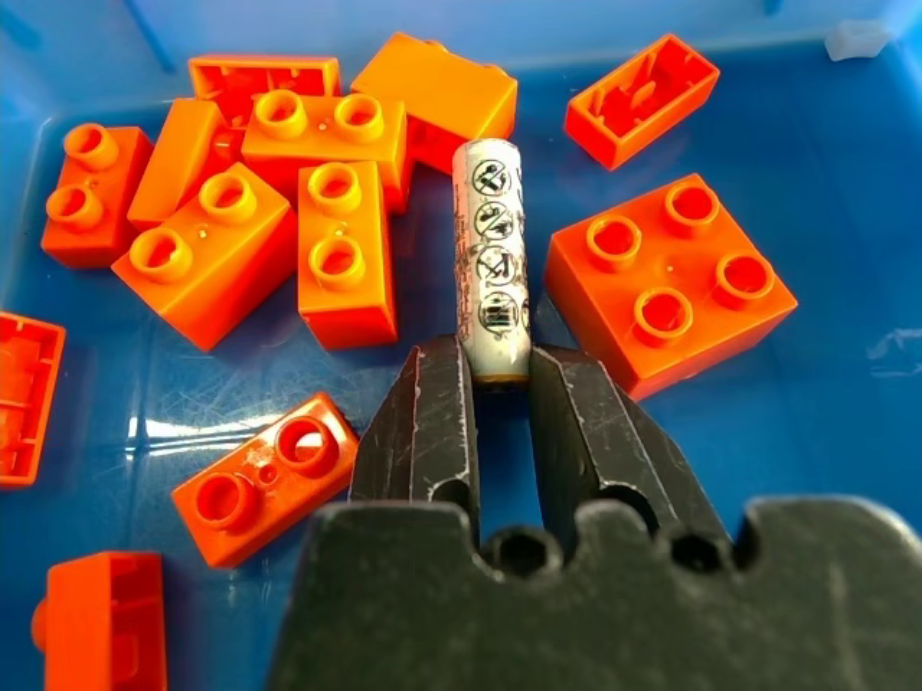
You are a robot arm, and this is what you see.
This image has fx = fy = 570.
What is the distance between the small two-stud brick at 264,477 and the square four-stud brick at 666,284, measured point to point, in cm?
Around 7.4 cm.
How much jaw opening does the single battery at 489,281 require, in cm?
Somewhere near 1.3 cm.
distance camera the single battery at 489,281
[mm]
105 mm, roughly.
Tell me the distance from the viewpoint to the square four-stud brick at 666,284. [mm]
Roughly 95 mm from the viewpoint.
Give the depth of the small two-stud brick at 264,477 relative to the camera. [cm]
9.5 cm.
